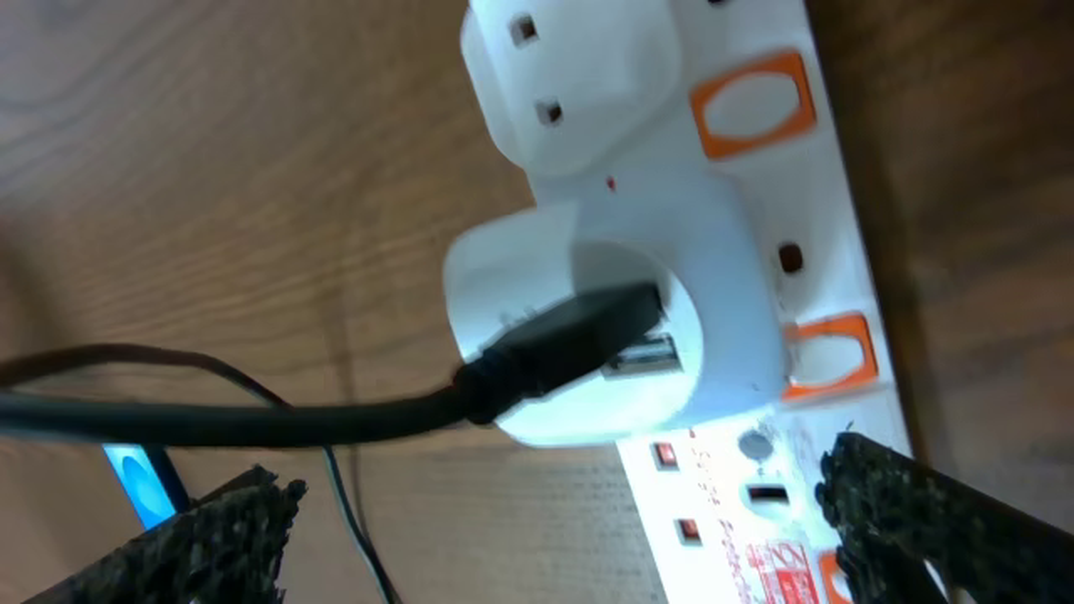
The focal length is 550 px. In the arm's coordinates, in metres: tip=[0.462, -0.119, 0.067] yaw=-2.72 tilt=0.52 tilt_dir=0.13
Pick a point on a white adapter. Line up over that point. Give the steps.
White adapter: pixel (573, 59)
Where the gripper would land: (575, 448)
Offset right in the picture: about -0.013 m
Offset up in the picture: about 0.077 m
Picture right, in the arm's axes = (cos(yaw), sin(yaw)) = (cos(-2.72), sin(-2.72)) = (-0.912, -0.409)
Picture up, in the arm's axes = (-sin(yaw), cos(yaw)) = (0.409, -0.912)
Move = offset right * picture right + offset up * picture up = -0.013 * (-0.912, -0.409) + 0.077 * (0.409, -0.912) = (0.043, -0.065) m
Target = tip + move = (0.462, -0.119) + (0.043, -0.065) = (0.505, -0.184) m
Distance to move = sqrt(0.043^2 + (-0.065)^2) = 0.078 m
Lined up to begin with (within 0.02 m)? 0.078 >= 0.02, so no
